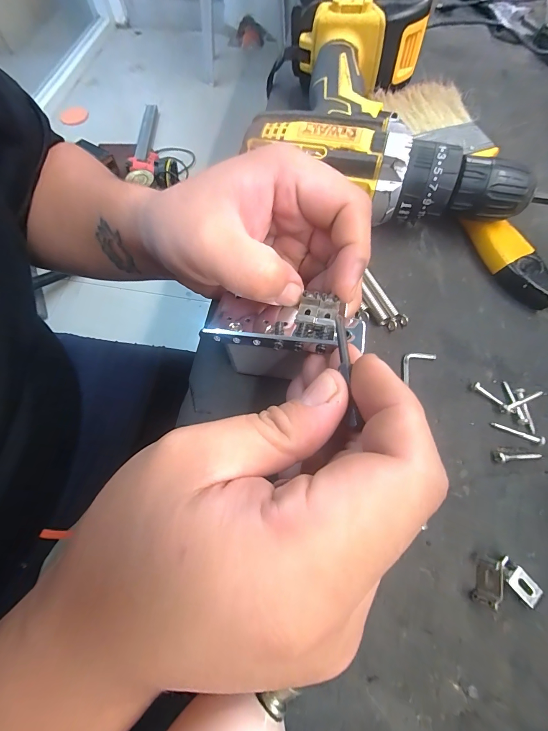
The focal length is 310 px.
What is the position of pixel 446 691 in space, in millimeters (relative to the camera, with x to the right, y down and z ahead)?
(77, 145, 137)

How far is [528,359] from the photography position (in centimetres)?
19.7

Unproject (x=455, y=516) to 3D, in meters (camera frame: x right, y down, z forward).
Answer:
(0.097, 0.080, 0.164)

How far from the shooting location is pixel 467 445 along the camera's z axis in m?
0.178

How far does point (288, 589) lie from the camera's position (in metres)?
0.065

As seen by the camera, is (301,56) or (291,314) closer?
(291,314)

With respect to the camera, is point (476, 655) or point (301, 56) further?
point (301, 56)

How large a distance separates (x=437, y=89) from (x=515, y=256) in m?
0.181

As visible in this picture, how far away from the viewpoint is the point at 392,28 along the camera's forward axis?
0.245m

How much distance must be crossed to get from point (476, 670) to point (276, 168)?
9.84 inches

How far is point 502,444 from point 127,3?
9.260 ft

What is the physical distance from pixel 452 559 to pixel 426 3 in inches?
15.49

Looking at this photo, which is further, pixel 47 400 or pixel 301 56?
pixel 47 400

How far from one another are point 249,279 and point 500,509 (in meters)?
0.179

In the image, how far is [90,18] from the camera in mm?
1817

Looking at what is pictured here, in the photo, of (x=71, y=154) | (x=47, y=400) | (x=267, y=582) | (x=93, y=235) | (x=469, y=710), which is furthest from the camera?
(x=47, y=400)

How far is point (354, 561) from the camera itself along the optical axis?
68 mm

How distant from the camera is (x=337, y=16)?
0.245 meters

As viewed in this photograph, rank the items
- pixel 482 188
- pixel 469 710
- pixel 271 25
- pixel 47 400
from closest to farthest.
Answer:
pixel 469 710, pixel 482 188, pixel 47 400, pixel 271 25

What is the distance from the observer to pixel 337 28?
249mm

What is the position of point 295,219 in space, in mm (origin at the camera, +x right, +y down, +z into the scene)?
(11, -76, 160)

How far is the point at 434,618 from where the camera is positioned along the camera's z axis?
0.484 ft

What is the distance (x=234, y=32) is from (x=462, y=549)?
2575 mm
